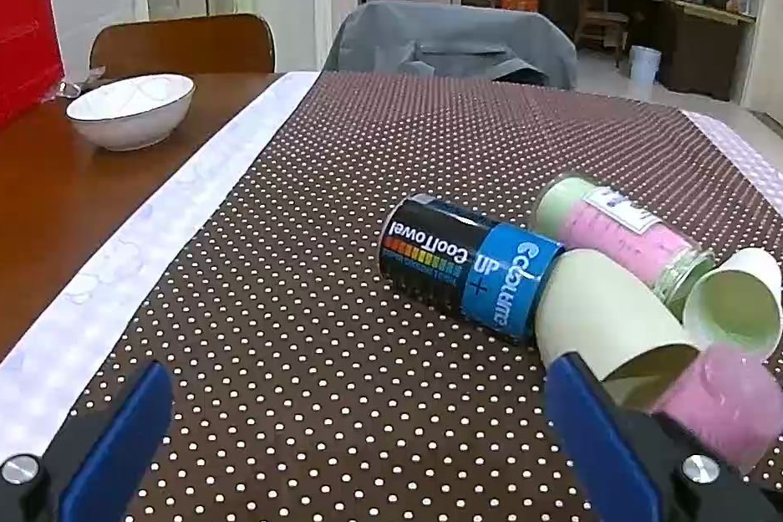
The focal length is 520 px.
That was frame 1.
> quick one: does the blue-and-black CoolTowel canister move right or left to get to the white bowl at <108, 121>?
Left.
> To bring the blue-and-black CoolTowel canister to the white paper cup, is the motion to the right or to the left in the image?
Right.
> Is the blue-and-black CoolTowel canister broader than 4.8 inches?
No.
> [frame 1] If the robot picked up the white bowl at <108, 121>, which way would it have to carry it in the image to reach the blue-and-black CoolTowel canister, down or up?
Down.
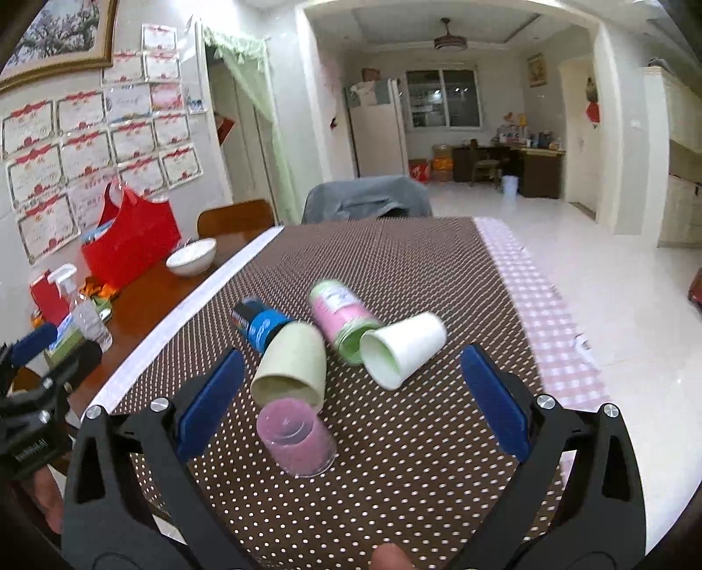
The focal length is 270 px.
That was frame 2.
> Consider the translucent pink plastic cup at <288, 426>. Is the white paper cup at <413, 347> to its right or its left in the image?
Right.
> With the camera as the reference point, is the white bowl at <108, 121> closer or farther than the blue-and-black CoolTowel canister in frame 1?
Farther.
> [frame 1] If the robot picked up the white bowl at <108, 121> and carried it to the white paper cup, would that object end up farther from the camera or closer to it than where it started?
Closer.
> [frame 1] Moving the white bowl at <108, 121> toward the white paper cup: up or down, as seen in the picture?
Down.
